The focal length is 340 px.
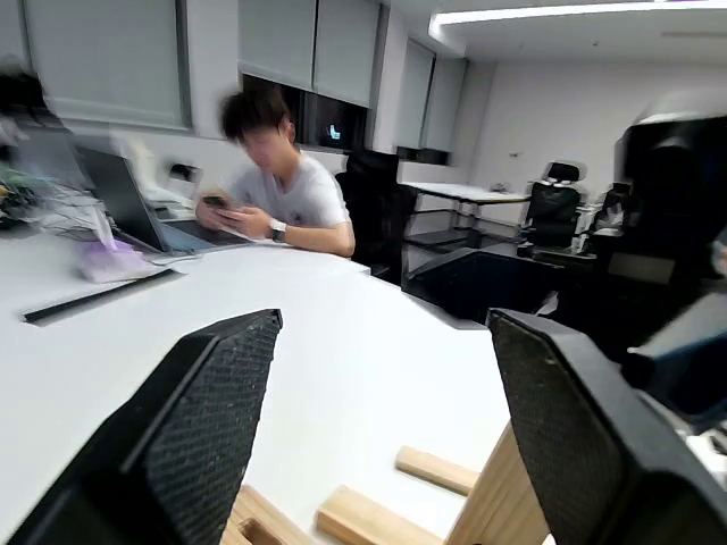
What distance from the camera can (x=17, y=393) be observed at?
1.266 ft

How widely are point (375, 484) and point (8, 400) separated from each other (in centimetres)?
41.5

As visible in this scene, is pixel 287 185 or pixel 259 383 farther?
pixel 287 185

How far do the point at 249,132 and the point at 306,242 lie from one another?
336mm

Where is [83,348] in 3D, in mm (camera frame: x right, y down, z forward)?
(-401, 72, 474)

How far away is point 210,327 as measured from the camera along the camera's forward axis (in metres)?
0.078

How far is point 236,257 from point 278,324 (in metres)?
0.840

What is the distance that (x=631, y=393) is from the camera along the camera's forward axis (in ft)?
0.188

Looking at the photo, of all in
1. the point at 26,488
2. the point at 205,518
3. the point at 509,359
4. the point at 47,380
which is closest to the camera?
the point at 205,518

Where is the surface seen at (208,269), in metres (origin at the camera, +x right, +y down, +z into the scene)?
(-0.376, -0.058, 0.776)

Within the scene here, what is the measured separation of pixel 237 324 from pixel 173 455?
3.3cm

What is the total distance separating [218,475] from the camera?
0.067 m

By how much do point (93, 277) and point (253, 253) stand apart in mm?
343

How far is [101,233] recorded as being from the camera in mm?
679

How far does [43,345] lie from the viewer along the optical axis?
466 mm

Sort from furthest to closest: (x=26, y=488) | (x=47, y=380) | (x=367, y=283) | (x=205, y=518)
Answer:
(x=367, y=283) → (x=47, y=380) → (x=26, y=488) → (x=205, y=518)

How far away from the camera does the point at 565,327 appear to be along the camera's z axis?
0.245 feet

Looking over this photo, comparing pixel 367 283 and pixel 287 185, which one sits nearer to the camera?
pixel 367 283

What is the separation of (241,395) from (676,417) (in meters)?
0.103

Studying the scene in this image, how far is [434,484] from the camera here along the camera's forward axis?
0.362m

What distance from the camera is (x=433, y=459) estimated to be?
375 millimetres

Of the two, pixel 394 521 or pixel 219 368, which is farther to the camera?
pixel 394 521

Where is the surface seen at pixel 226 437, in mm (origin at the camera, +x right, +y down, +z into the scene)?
(-30, 29, 70)
